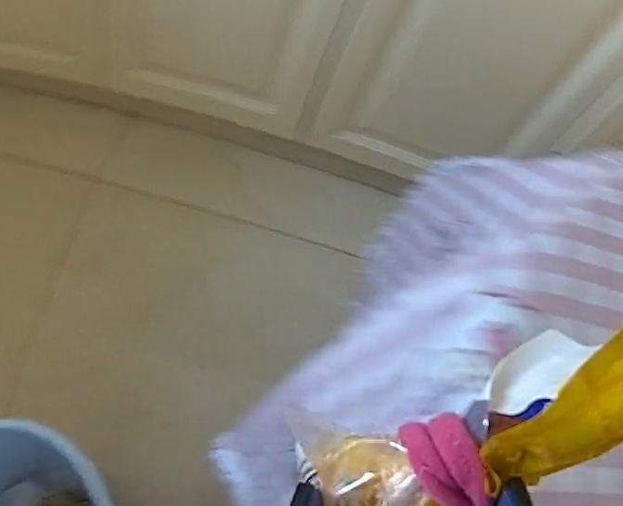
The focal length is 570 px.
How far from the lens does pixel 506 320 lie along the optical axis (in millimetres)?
251

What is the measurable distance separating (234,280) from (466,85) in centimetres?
50.9

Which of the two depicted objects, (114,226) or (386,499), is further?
(114,226)

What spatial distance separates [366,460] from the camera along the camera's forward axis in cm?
12.0

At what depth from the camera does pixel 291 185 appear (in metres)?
1.125

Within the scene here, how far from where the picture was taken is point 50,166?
1032 millimetres

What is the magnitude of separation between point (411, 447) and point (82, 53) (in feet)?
3.469

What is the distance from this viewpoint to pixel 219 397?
0.901 m

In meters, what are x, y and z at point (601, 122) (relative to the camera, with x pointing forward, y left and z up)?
(0.835, -0.457, 0.230)

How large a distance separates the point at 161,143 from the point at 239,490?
779 mm

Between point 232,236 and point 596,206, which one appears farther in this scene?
point 232,236

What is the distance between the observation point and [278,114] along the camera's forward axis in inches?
40.52

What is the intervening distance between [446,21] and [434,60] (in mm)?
81

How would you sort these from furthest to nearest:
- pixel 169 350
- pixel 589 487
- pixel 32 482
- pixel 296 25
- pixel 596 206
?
pixel 169 350 > pixel 296 25 > pixel 32 482 > pixel 596 206 > pixel 589 487

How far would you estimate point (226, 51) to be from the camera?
920mm

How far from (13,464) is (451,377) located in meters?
0.677

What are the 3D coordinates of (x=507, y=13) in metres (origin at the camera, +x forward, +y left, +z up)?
(0.725, -0.256, 0.347)

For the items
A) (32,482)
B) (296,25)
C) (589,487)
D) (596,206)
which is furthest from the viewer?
(296,25)

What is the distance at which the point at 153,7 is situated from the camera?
33.77 inches

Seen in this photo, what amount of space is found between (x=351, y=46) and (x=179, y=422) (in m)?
0.643

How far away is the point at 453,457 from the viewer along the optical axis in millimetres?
108

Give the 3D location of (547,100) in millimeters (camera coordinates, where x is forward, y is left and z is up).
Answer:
(837, -361, 254)

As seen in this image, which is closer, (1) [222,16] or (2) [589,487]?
(2) [589,487]
